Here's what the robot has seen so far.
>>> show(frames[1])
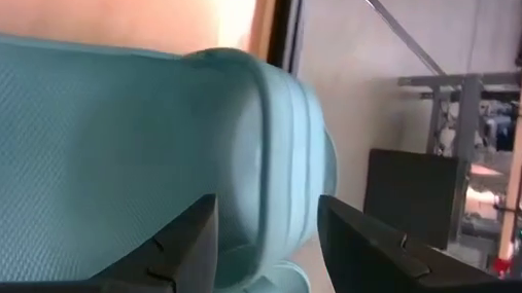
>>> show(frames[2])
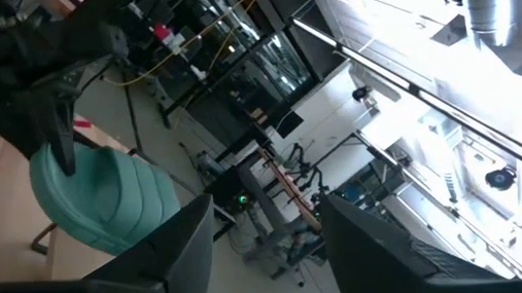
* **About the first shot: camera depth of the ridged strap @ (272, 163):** 14 centimetres.
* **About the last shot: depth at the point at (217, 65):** 476 centimetres.
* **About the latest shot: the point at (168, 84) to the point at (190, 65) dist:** 41 centimetres.
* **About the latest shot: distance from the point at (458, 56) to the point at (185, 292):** 366 centimetres.
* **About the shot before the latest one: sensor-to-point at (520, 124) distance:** 229 centimetres.
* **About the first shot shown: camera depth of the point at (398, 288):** 6 centimetres.
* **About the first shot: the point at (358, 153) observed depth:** 228 centimetres.
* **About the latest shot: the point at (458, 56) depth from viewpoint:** 313 centimetres.
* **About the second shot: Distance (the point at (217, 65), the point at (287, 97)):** 116 centimetres.
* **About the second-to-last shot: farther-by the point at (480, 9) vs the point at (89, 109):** 373 centimetres.
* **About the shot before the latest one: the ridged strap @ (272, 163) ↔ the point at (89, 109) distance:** 8 centimetres.
